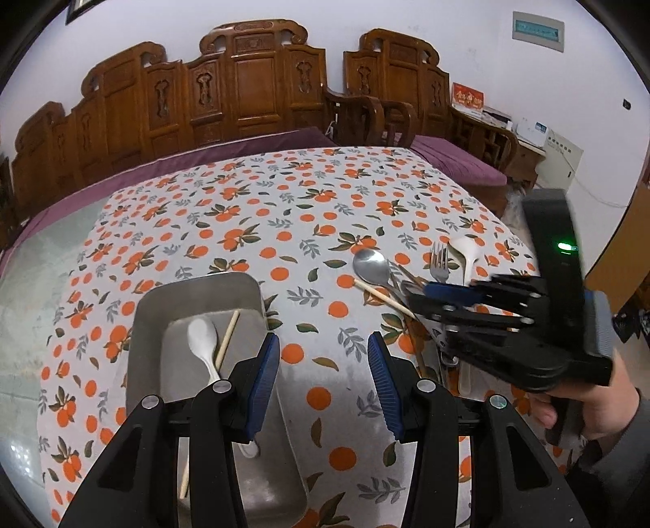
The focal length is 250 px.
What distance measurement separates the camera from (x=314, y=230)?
351 mm

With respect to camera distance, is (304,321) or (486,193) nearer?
(304,321)

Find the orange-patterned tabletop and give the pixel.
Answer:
(244,211)

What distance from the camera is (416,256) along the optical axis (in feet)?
1.060

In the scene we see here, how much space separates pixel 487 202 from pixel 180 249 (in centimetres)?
121.6

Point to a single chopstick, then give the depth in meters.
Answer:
[228, 337], 0.225 meters

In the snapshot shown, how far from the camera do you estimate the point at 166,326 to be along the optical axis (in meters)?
0.224

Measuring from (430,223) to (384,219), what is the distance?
0.268 feet

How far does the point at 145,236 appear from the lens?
333 millimetres

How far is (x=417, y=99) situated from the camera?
3.664 feet

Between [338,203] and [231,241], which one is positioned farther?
[338,203]

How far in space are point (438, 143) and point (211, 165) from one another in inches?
45.03

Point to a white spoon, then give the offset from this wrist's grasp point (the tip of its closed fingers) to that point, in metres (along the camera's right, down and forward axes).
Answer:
(203, 341), offset (-0.111, 0.026, 0.076)

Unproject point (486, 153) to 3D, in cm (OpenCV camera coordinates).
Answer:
(88.5, -67.2, 102.9)

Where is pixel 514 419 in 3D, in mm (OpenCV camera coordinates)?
(57, 43, 49)

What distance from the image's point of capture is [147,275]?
278 millimetres

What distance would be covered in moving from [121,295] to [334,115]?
1.099 meters

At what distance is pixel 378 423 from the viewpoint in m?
0.181

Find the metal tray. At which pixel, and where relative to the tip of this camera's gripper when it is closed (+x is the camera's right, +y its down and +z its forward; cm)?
(195, 293), offset (-12.5, -1.9, 9.0)

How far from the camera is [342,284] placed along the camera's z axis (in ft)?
0.932

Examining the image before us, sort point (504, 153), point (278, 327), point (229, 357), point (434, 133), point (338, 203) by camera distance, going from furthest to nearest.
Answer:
point (434, 133) → point (504, 153) → point (338, 203) → point (278, 327) → point (229, 357)
